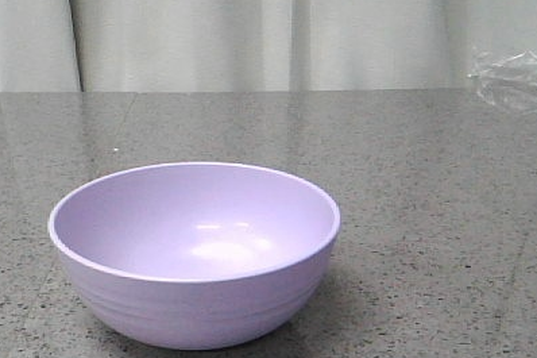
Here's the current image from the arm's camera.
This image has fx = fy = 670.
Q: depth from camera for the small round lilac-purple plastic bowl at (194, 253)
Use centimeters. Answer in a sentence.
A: The camera sees the small round lilac-purple plastic bowl at (194, 253) at a depth of 36.6 centimeters.
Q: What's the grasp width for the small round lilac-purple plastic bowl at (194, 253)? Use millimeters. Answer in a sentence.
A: Width-wise, the small round lilac-purple plastic bowl at (194, 253) comes in at 114 millimeters.
